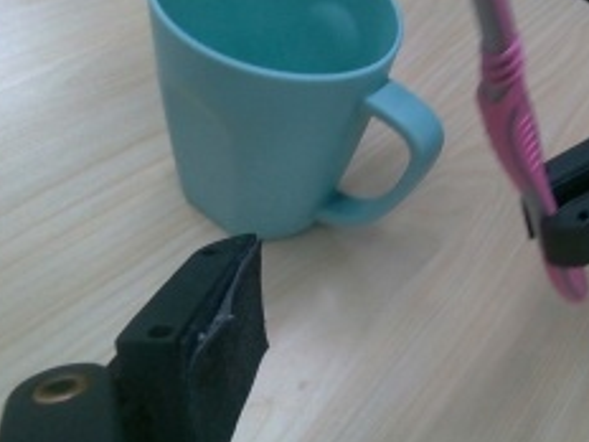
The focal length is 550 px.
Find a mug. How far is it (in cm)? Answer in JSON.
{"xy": [275, 16], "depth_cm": 23.5}
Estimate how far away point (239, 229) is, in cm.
24.2
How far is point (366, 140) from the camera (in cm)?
30.6
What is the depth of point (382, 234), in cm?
27.0
